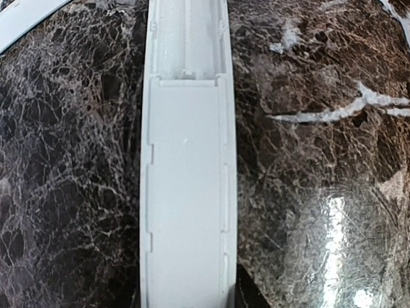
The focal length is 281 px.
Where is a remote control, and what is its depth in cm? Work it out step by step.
Position in the image: (188, 179)
Edge pixels: (141, 139), (235, 139)
Size in the image = 235 − 141 = 94 px
True size ≈ 2.9 cm
Distance = focal length × true size ÷ size in the image = 281 × 2.9 ÷ 94 = 8.7 cm
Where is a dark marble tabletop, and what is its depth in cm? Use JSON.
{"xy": [335, 56], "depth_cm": 10.7}
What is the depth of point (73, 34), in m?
0.125
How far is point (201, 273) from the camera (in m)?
0.075
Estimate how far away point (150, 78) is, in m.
0.092
